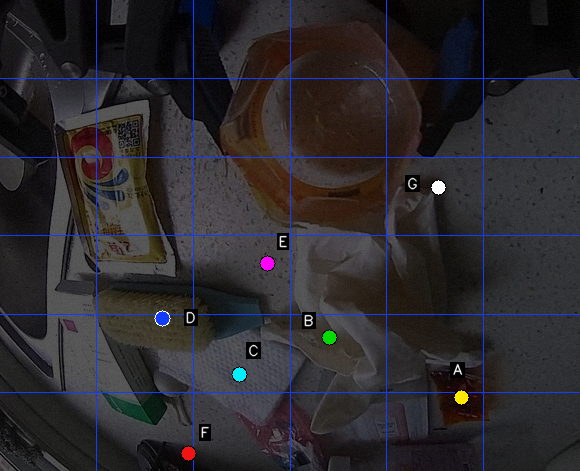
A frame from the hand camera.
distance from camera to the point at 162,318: 6.4 inches
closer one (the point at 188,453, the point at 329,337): The point at 329,337
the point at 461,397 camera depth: 6.7 inches
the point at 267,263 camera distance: 6.6 inches
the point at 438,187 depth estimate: 5.3 inches
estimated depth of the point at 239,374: 7.7 inches
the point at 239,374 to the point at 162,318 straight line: 2.6 inches
